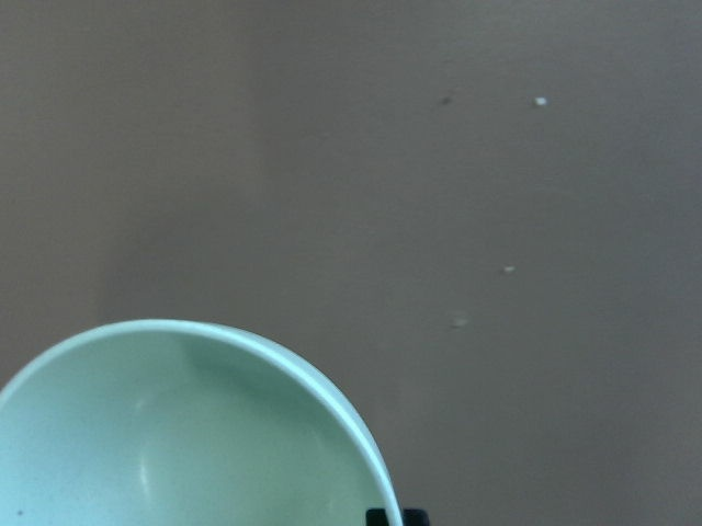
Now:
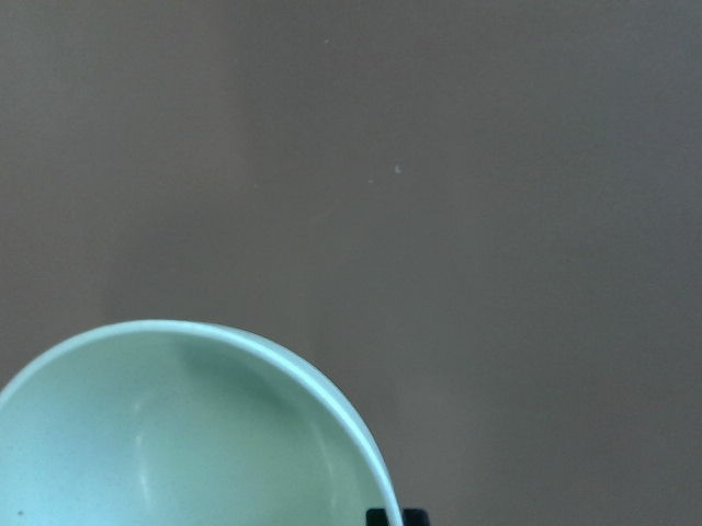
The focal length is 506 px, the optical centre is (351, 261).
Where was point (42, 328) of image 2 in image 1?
out of view
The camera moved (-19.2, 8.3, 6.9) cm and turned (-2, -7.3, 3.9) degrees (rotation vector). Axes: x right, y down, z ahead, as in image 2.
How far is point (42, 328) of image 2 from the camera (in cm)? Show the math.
Match in image 1: out of view, so can't triangulate
Depth by eye ~ 28.4 cm
